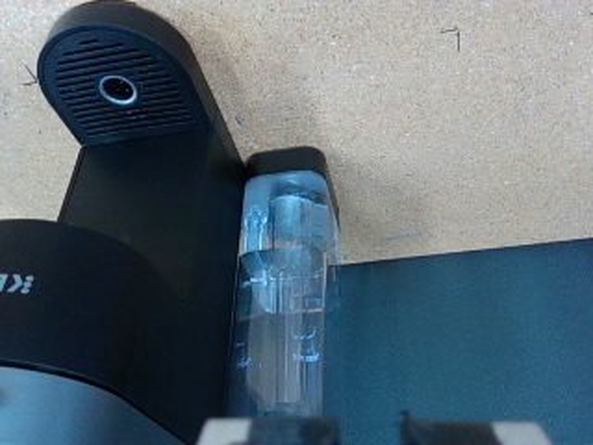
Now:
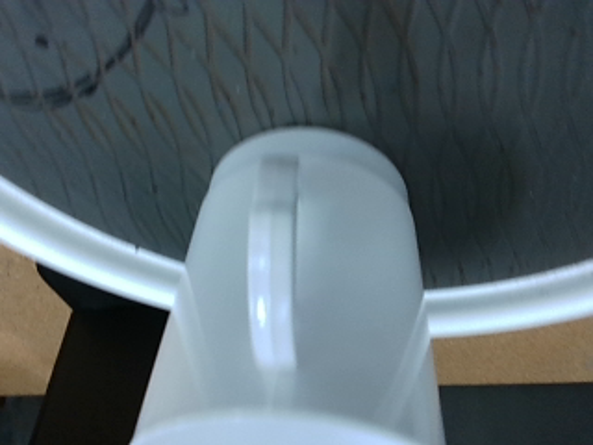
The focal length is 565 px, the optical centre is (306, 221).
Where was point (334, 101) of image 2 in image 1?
out of view
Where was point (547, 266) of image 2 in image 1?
out of view
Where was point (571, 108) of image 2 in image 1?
out of view
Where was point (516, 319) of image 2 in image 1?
out of view
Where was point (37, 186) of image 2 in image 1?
out of view
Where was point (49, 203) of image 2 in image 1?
out of view
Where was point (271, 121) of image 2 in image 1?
out of view
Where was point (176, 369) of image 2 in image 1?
out of view
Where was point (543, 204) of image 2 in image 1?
out of view
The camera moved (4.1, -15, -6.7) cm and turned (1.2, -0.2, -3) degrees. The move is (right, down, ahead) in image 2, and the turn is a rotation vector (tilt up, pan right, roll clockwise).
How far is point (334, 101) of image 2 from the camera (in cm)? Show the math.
Match in image 1: out of view, so can't triangulate
Depth ≈ 15.2 cm
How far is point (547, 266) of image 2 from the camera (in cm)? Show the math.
Match in image 1: out of view, so can't triangulate
Depth ≈ 19.7 cm
